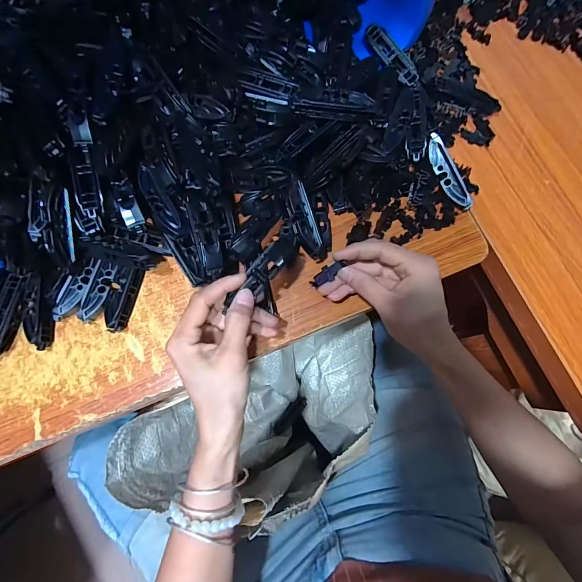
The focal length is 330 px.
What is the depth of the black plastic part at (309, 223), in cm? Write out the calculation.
Edges: (294, 174), (317, 261)
True span ~ 8.5 cm
Apparent span = sqrt((317 - 294)**2 + (261 - 174)**2) = 90 px
Depth = focal length * true span / apparent span = 330 * 8.5 / 90 = 31.2 cm
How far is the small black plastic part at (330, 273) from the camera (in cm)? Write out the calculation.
Edges: (314, 287), (342, 260)
True span ~ 3.4 cm
Apparent span = sqrt((342 - 314)**2 + (287 - 260)**2) = 39 px
Depth = focal length * true span / apparent span = 330 * 3.4 / 39 = 28.8 cm
